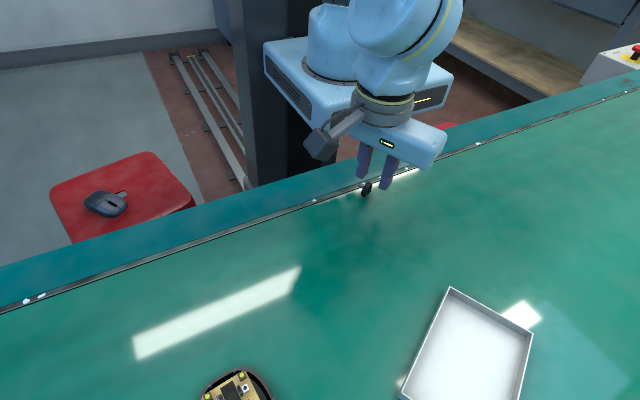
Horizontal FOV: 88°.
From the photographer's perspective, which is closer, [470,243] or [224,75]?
[470,243]

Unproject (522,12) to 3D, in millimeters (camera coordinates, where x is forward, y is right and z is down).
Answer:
(2394, 1457, -1349)

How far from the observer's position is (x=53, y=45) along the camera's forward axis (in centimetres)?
211.6

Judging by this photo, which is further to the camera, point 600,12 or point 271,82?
point 600,12

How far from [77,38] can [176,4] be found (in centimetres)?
66.8

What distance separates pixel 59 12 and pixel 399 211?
2.580 metres

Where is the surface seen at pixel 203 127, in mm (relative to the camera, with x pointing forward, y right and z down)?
(1789, -626, -390)

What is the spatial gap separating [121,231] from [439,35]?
40.6 centimetres

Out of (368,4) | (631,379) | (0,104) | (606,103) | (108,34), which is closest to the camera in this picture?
(368,4)

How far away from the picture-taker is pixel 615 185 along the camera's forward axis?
0.534 metres

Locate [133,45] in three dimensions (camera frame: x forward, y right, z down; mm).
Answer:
(2316, -1298, -1076)

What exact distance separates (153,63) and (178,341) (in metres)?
2.428

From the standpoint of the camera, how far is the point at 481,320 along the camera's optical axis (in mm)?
358

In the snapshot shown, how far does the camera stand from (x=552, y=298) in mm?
385

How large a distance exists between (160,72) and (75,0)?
600 millimetres

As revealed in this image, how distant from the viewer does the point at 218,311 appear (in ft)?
1.135

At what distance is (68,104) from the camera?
1.866 meters

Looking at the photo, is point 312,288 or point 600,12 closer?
point 312,288

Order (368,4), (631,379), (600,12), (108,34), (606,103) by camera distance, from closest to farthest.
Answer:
(368,4), (631,379), (606,103), (600,12), (108,34)

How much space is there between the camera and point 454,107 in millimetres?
2147

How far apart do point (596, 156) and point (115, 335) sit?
0.762 meters

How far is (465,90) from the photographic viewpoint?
2.318m

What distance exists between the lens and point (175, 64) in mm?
2207
